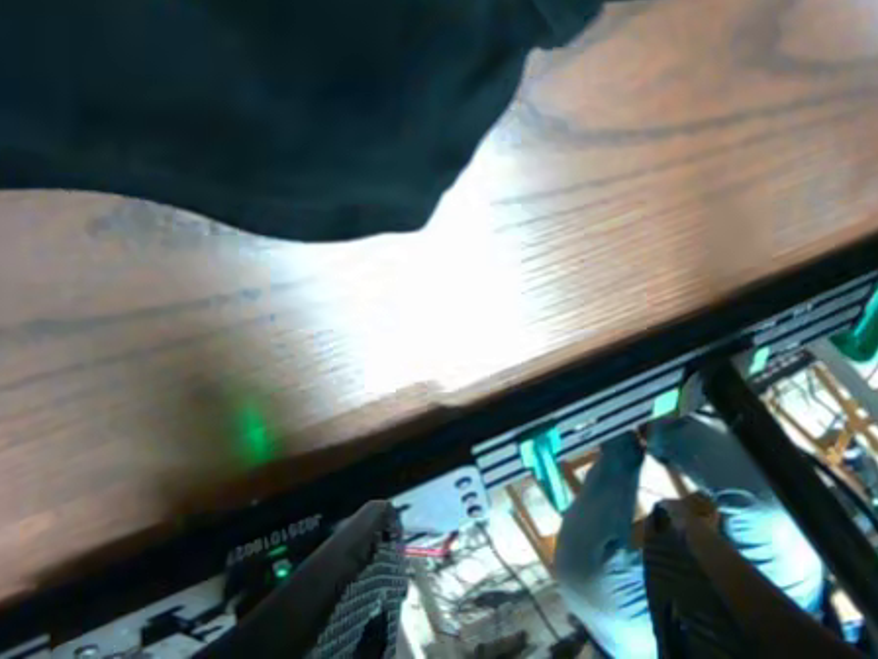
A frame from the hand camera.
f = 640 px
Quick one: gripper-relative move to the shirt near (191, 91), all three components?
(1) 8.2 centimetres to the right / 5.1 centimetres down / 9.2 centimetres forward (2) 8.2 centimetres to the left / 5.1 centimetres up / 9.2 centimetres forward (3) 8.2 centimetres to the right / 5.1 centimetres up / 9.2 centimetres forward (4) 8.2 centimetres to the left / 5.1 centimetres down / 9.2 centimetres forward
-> 2
